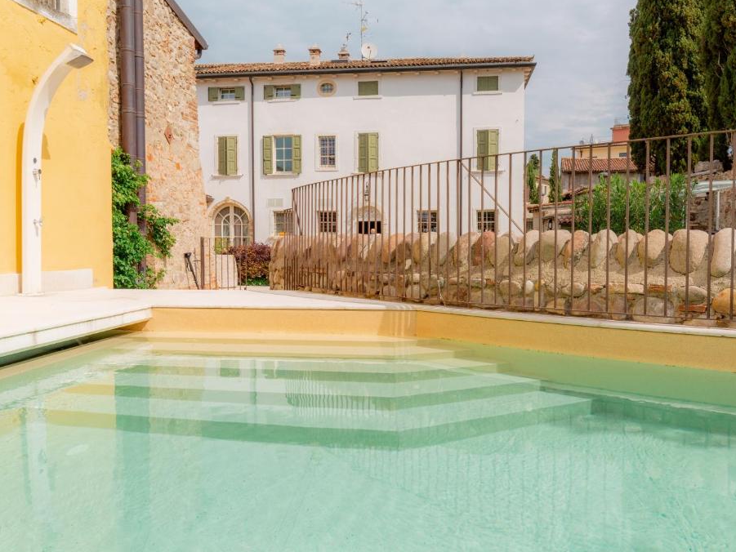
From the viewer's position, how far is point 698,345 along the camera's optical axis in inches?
147

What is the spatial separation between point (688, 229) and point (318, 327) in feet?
10.3

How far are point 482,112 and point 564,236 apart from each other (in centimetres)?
1452

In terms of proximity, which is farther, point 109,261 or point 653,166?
point 653,166

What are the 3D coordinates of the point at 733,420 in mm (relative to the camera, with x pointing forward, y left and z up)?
(2840, -1856, -733)

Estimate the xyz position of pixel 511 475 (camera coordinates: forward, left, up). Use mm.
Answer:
(2160, -557, -774)

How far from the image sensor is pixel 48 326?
12.2 feet

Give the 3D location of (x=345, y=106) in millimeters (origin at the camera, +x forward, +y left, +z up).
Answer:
(18852, 750, 5743)

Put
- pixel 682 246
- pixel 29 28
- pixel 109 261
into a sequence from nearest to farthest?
pixel 682 246
pixel 29 28
pixel 109 261

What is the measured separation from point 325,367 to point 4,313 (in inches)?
97.6

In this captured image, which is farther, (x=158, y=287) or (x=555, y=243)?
(x=158, y=287)

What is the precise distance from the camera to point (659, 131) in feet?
54.9

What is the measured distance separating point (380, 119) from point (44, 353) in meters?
15.7

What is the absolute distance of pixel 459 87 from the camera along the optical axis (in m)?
18.2

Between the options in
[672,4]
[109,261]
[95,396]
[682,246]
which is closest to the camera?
[95,396]

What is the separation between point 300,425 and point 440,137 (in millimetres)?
16764

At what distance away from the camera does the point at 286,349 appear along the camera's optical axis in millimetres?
4708

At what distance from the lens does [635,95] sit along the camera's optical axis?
17588 mm

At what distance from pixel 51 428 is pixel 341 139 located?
56.1 ft

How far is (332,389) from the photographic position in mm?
3494

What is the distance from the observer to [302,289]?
24.0 feet

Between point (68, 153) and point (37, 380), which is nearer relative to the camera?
point (37, 380)

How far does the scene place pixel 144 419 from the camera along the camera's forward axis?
2.85 m
